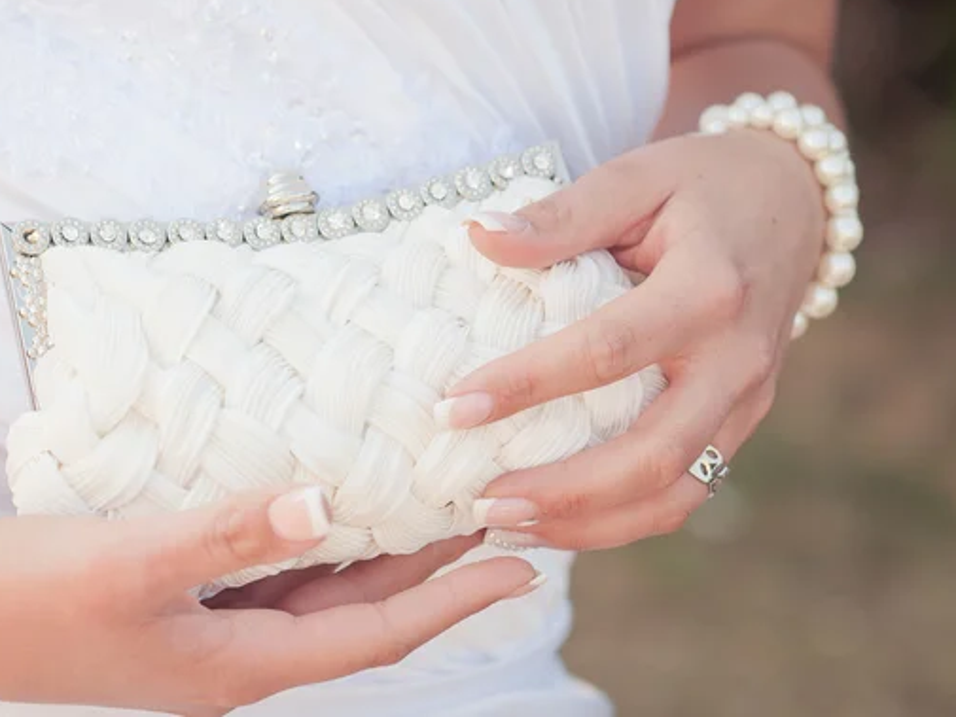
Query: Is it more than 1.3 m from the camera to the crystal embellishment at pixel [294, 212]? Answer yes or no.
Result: no
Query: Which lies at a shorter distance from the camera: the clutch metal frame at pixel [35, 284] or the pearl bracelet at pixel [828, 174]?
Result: the clutch metal frame
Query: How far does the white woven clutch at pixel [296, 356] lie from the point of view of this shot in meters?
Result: 0.580 m
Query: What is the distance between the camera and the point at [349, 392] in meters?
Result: 0.575 m
